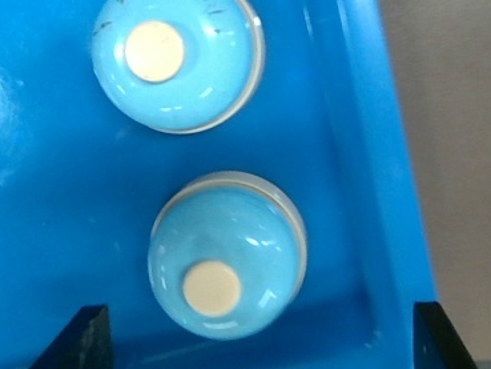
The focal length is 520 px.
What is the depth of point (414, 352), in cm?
14.7
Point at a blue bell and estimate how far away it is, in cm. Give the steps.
Location: (225, 256)
Edge pixels: (227, 171), (227, 340)
Size in the image = 340 − 171 = 169 px
Actual size ≈ 6.4 cm
Depth = focal length × actual size ÷ size in the image = 520 × 6.4 ÷ 169 = 19.7 cm
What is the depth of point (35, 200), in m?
0.222
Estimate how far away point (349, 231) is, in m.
0.217
